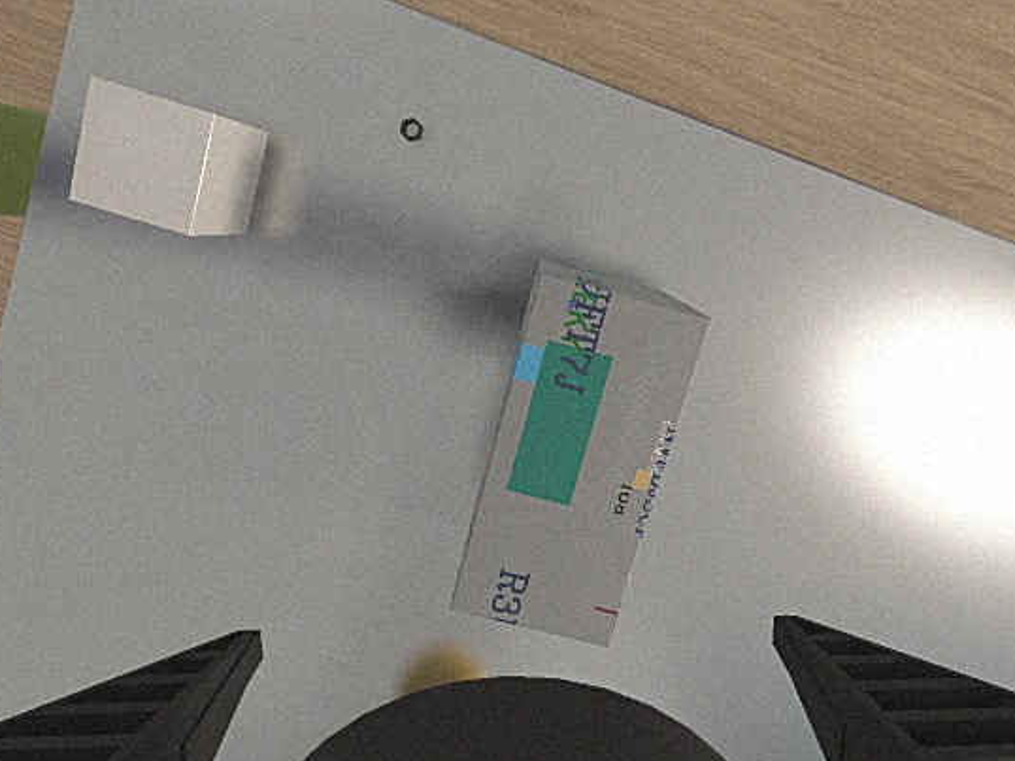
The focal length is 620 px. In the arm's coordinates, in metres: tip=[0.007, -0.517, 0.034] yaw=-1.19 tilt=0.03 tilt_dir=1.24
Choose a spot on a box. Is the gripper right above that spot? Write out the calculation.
Box: at (578, 452)
Spot straight below the gripper: (529, 450)
Offset right in the picture ≈ 0.018 m
Offset up in the picture ≈ -0.001 m
Picture right, in the arm's axes = (cos(yaw), sin(yaw)) = (cos(-1.19), sin(-1.19)) = (0.372, -0.928)
Picture up, in the arm's axes = (-sin(yaw), cos(yaw)) = (0.928, 0.372)
Move = offset right · picture right + offset up · picture up = 0.018 · (0.372, -0.928) + (-0.001) · (0.928, 0.372) = (0.006, -0.017) m
Target = tip + move = (0.007, -0.517) + (0.006, -0.017) = (0.013, -0.534) m
Distance to move = √(0.006² + (-0.017)²) = 0.018 m
Lined up (within 0.02 m)? 0.018 < 0.02, so yes
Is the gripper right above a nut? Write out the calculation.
Nut: at (404, 127)
Spot straight below the gripper: (529, 450)
Offset right in the picture ≈ -0.059 m
Offset up in the picture ≈ 0.129 m
Picture right, in the arm's axes = (cos(yaw), sin(yaw)) = (cos(-1.19), sin(-1.19)) = (0.372, -0.928)
Picture up, in the arm's axes = (-sin(yaw), cos(yaw)) = (0.928, 0.372)
Move = offset right · picture right + offset up · picture up = -0.059 · (0.372, -0.928) + 0.129 · (0.928, 0.372) = (0.098, 0.103) m
Target = tip + move = (0.007, -0.517) + (0.098, 0.103) = (0.105, -0.414) m
Distance to move = √(0.098² + 0.103²) = 0.142 m
Lined up (within 0.02 m)? 0.142 ≥ 0.02, so no
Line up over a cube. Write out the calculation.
Cube: at (166, 163)
Spot straight below the gripper: (529, 450)
Offset right in the picture ≈ -0.146 m
Offset up in the picture ≈ 0.108 m
Picture right, in the arm's axes = (cos(yaw), sin(yaw)) = (cos(-1.19), sin(-1.19)) = (0.372, -0.928)
Picture up, in the arm's axes = (-sin(yaw), cos(yaw)) = (0.928, 0.372)
Move = offset right · picture right + offset up · picture up = -0.146 · (0.372, -0.928) + 0.108 · (0.928, 0.372) = (0.046, 0.176) m
Target = tip + move = (0.007, -0.517) + (0.046, 0.176) = (0.053, -0.341) m
Distance to move = √(0.046² + 0.176²) = 0.182 m
Already lined up (within 0.02 m)? 0.182 ≥ 0.02, so no
